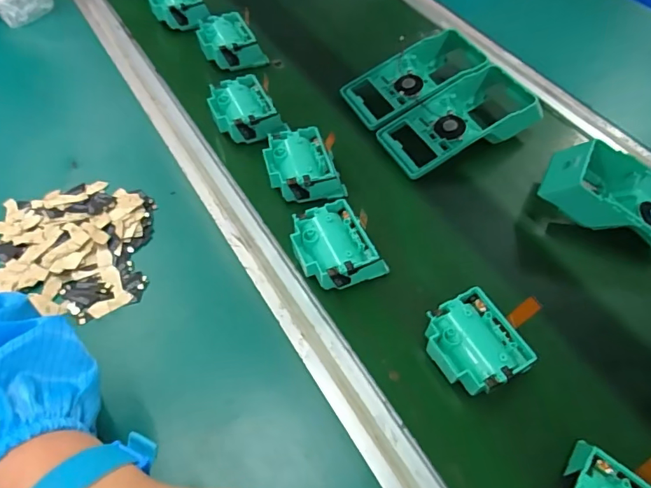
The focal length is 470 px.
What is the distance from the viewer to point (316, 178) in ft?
1.542

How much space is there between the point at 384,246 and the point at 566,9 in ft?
2.606

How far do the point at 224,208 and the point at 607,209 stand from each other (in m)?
0.378

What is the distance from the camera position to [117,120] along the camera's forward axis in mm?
579

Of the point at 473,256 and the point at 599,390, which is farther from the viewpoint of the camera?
the point at 473,256

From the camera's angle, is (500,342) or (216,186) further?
(216,186)

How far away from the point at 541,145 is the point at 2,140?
668mm

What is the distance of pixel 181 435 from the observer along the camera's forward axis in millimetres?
364

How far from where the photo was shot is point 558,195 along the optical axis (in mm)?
481

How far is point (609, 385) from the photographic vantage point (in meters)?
0.409

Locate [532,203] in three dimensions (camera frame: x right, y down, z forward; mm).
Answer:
(224, -44, 512)

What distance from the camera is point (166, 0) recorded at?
671mm

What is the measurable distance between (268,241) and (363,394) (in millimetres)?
174

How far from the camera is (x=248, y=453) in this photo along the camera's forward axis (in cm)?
35.9

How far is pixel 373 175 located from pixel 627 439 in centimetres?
33.9

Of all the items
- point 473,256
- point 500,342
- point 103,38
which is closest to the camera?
point 500,342

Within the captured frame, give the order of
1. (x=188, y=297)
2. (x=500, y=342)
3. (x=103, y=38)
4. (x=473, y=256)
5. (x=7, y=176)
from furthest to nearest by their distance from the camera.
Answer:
(x=103, y=38), (x=7, y=176), (x=473, y=256), (x=188, y=297), (x=500, y=342)

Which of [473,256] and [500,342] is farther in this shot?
[473,256]

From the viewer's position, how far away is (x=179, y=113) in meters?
0.565

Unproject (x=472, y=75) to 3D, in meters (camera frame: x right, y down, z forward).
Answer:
(0.179, -0.205, 0.575)

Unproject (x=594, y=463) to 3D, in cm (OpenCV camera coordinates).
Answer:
(18.8, 15.3, 33.2)

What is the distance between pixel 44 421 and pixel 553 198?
1.547 feet

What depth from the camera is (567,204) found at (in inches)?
18.89
